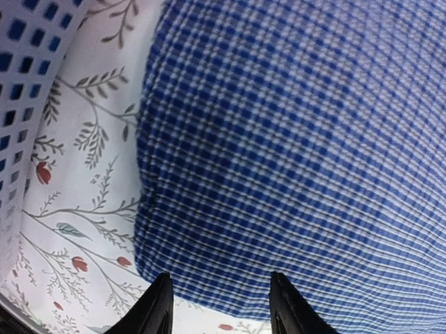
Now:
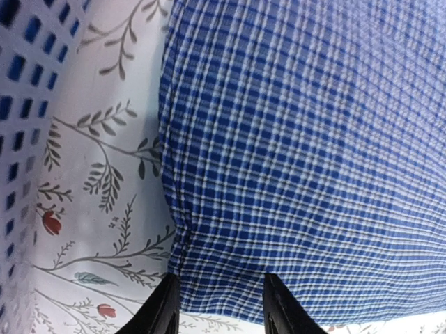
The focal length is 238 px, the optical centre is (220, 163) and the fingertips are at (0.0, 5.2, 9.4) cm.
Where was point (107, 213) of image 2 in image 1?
[91, 169]
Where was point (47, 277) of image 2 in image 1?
[33, 223]
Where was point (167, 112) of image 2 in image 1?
[151, 80]
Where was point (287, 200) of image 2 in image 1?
[261, 186]
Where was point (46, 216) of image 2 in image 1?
[39, 166]
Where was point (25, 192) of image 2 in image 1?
[21, 139]
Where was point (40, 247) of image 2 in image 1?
[31, 194]
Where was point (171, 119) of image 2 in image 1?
[154, 87]
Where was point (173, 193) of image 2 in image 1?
[145, 157]
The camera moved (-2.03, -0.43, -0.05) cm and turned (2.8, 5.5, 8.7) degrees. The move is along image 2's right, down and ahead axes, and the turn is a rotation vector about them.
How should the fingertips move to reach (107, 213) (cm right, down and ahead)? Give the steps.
Same point in image 1: (91, 169)
Lens distortion: too large to triangulate
Depth by eye ~ 9.8 cm
Right of the camera ~ -5.1 cm
Down from the camera ~ 2.2 cm
From the fingertips = (right, down, depth) - fingertips = (-5.1, 2.2, 9.8) - (0.0, 5.2, 9.4) = (-5.1, -3.0, 0.4) cm
Would closing now pinch that exact spot? no
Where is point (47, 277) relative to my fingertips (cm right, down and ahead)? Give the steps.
Same point in image 1: (33, 223)
Lens distortion: too large to triangulate
Depth by eye ~ 9.9 cm
Right of the camera ~ -9.8 cm
Down from the camera ~ 6.4 cm
From the fingertips = (right, down, depth) - fingertips = (-9.8, 6.4, 9.9) - (0.0, 5.2, 9.4) = (-9.8, 1.2, 0.5) cm
Would closing now pinch that exact spot? no
